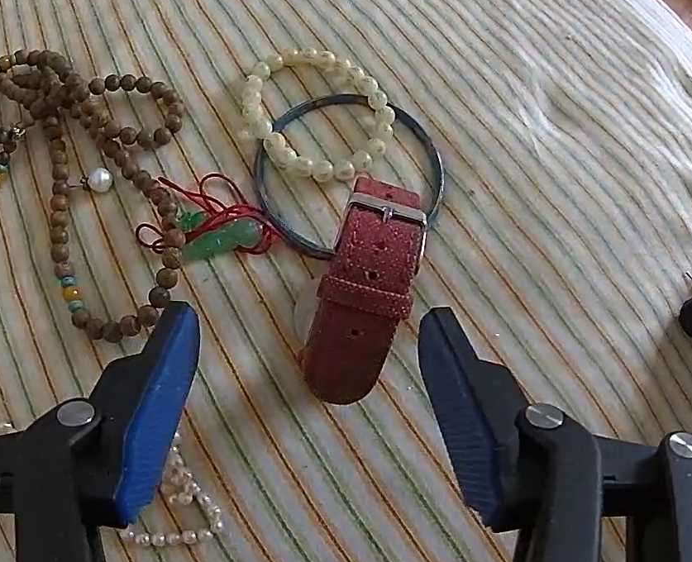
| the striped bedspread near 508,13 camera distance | 9 in |
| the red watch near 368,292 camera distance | 4 in |
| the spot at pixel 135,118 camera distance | 7 in |
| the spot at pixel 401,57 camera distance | 8 in |
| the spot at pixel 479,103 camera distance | 8 in |
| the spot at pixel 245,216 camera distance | 7 in |
